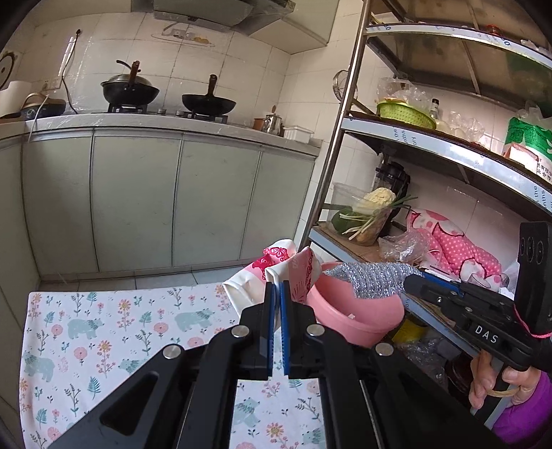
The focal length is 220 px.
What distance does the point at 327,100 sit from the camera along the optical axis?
1186 mm

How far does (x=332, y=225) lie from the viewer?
71.7cm

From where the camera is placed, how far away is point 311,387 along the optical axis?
0.783 feet

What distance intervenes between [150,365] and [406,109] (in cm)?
73.0

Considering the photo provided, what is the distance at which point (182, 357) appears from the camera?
0.061 metres

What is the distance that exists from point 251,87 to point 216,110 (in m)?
0.548

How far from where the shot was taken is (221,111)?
1075mm

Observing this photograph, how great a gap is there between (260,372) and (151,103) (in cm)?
152.2

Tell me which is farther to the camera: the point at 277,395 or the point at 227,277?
the point at 227,277

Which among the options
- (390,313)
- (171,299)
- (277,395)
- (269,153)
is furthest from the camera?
(269,153)

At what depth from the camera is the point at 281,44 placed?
125.5 centimetres

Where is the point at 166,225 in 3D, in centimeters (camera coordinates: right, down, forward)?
(-50.7, 0.1, 93.7)

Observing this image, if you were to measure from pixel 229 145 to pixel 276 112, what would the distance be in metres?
0.823

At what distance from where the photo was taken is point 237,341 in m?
0.070

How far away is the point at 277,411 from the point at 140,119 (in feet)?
3.142

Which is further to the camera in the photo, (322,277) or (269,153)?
(269,153)

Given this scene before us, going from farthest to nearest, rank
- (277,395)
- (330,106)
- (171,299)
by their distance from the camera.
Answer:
(330,106), (171,299), (277,395)

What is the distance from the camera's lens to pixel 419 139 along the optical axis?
0.446m

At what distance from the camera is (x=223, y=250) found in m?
1.182

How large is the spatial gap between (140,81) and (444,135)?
45.97 inches

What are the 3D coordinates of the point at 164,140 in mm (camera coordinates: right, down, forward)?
(-459, -348, 776)

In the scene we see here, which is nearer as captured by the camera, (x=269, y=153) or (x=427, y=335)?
(x=427, y=335)

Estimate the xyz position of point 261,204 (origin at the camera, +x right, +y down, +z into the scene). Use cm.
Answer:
(-8.0, -10.8, 119.5)
